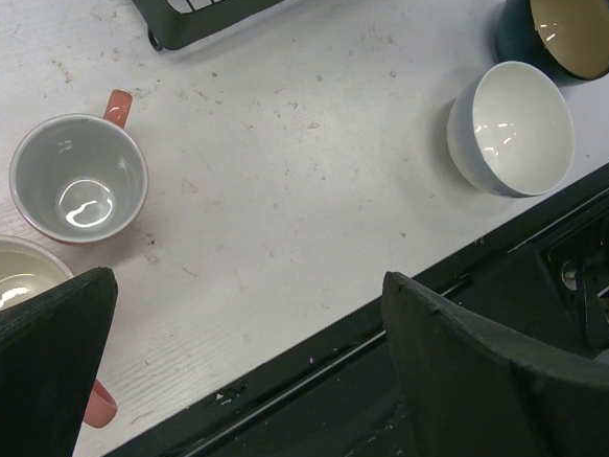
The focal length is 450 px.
**Question:** the dark bowl at [559, 24] or the table at [293, 180] nearer to camera
**Answer:** The table is closer.

**Question:** Say the depth of the surface at [593, 346]. [centimetres]
**Answer:** Looks like 49.3 cm.

**Question:** Camera distance of the surface at [537, 7]? [centimetres]
**Answer:** That's 48.1 cm.

**Question:** what is distance of the white bowl at [511, 128] to the camera
[centimetres]
**Answer:** 44.6 cm.

